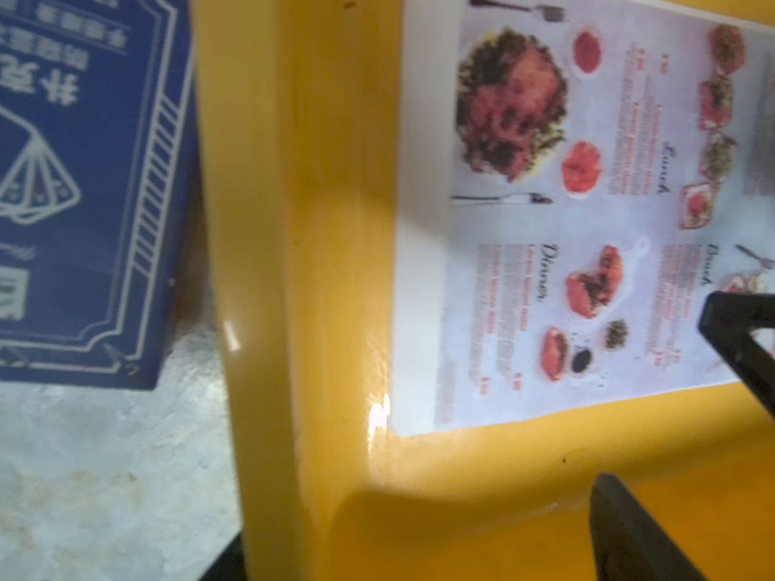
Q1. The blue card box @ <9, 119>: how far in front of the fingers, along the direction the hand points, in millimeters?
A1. 20

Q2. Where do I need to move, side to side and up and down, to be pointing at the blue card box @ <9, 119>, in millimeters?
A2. left by 83, up by 71

